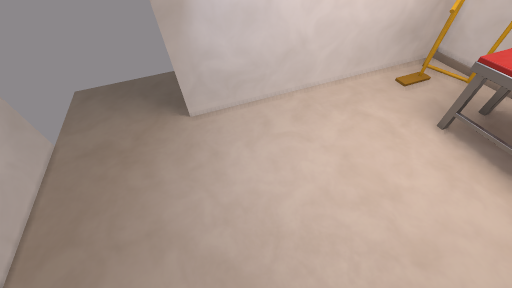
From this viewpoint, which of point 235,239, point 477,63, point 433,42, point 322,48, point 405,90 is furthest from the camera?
point 433,42

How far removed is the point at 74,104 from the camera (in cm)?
276.3

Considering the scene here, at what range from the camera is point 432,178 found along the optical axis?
183.0 centimetres

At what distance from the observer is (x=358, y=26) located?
2405 mm

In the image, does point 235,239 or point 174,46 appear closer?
point 235,239

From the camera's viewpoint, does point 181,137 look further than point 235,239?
Yes

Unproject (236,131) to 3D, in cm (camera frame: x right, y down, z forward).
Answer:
(-20.4, -13.1, 230.8)

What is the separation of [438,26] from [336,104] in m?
1.759

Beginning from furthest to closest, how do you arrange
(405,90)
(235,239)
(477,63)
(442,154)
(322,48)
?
(405,90) > (322,48) > (442,154) > (477,63) > (235,239)

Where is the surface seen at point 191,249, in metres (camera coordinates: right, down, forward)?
(-0.452, 0.739, 1.542)

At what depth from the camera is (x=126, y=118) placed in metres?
2.533

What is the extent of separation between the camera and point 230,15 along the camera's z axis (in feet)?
6.241

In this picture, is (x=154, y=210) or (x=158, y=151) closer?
(x=154, y=210)

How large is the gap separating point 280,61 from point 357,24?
0.924 metres

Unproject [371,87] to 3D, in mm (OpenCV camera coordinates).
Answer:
(1425, -697, 2716)

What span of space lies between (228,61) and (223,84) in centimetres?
25.6

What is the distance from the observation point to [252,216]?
5.517 feet

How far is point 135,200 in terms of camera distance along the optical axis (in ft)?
5.969

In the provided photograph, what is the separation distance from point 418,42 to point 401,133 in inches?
61.45

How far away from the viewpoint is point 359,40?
2.540 metres

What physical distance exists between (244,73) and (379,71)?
1.890 meters

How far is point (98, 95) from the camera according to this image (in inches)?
113.08

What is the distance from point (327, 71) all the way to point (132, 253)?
267.2cm
